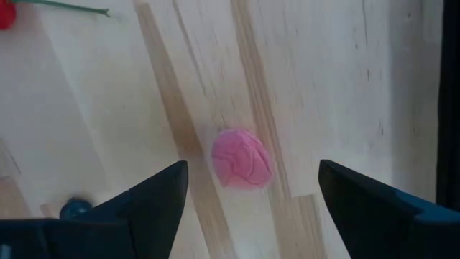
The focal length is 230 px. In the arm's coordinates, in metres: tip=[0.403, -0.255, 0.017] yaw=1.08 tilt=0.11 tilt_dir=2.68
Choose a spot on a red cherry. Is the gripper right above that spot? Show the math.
Red cherry: at (5, 22)
Going straight down, the gripper lands at: (255, 161)
Error right in the image ≈ -0.109 m
Error up in the image ≈ 0.064 m
Image right, in the arm's axes = (cos(yaw), sin(yaw)) = (cos(1.08), sin(1.08)) = (0.471, 0.882)
Image up, in the arm's axes = (-sin(yaw), cos(yaw)) = (-0.882, 0.471)
Move = error right · image right + error up · image up = -0.109 · (0.471, 0.882) + 0.064 · (-0.882, 0.471) = (-0.108, -0.066) m
Goal = tip + move = (0.403, -0.255) + (-0.108, -0.066) = (0.295, -0.321) m
Distance to move = √((-0.108)² + (-0.066)²) = 0.127 m
Lined up (within 0.02 m)? 0.127 ≥ 0.02, so no
